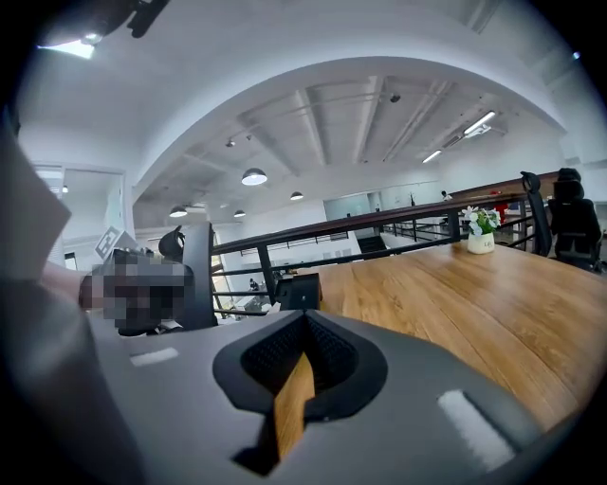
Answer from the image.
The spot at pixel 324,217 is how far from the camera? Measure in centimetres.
The camera is 559.5 cm from the spot at pixel 324,217.
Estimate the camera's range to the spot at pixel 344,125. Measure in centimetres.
Depth: 322.9 cm.
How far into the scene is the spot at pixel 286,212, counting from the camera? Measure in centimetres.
The camera is 565.5 cm from the spot at pixel 286,212.
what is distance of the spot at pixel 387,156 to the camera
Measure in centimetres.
Estimated at 455.4 cm.
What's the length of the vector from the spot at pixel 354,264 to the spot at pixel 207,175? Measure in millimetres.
About 5114 mm.
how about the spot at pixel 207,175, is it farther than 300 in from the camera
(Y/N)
N.
